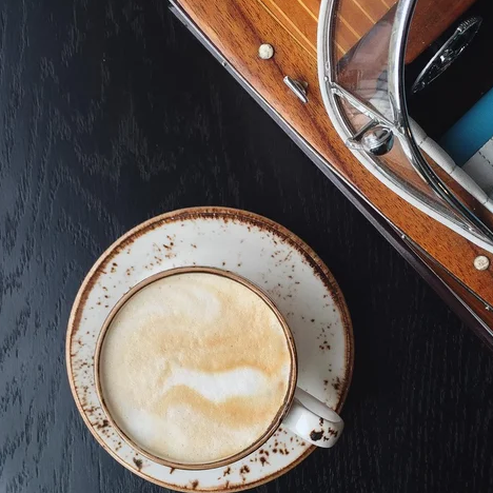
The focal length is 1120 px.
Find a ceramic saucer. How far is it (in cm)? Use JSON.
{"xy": [250, 262], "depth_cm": 57.0}
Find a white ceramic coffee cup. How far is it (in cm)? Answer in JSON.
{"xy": [286, 416], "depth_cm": 53.7}
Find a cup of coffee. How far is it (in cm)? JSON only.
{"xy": [202, 372], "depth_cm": 54.3}
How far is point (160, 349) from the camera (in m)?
0.539
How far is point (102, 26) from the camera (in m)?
0.597
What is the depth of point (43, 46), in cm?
59.6
